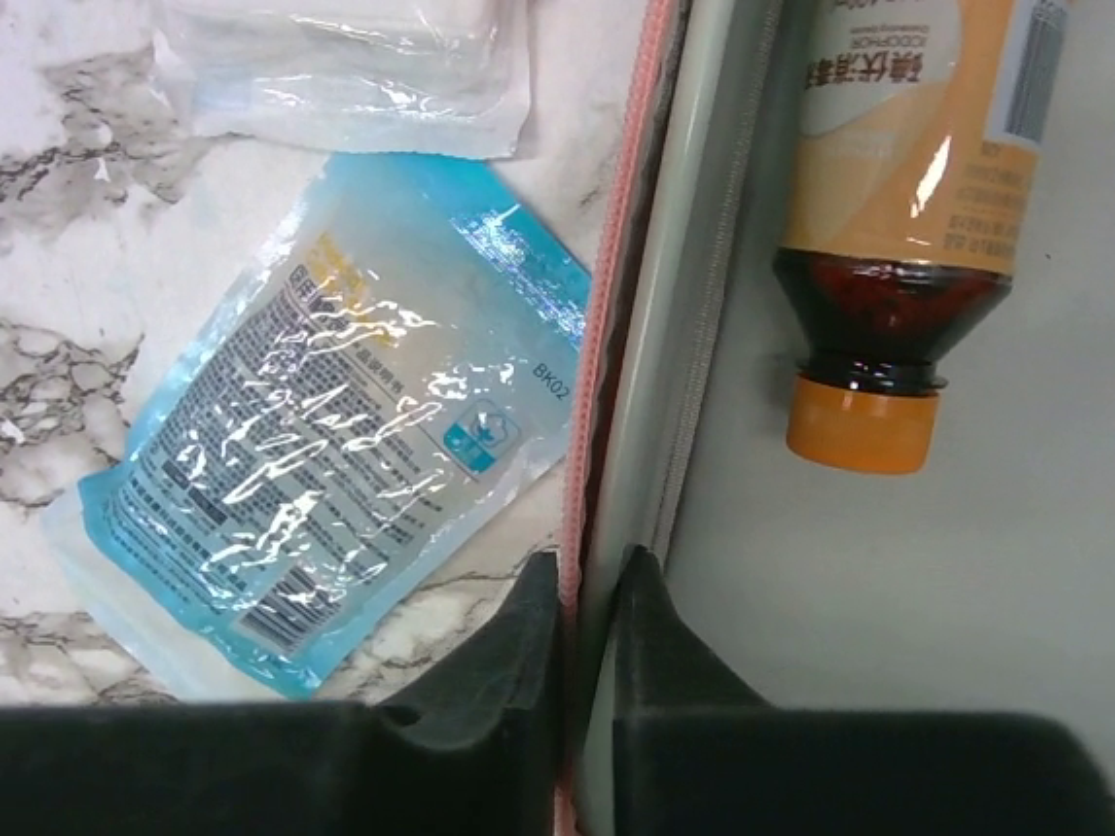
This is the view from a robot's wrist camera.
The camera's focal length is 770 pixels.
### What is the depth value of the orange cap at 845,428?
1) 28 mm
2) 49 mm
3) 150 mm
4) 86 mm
3

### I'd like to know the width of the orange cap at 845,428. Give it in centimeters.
1.5 cm

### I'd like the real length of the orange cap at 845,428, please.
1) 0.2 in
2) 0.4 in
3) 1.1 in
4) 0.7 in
3

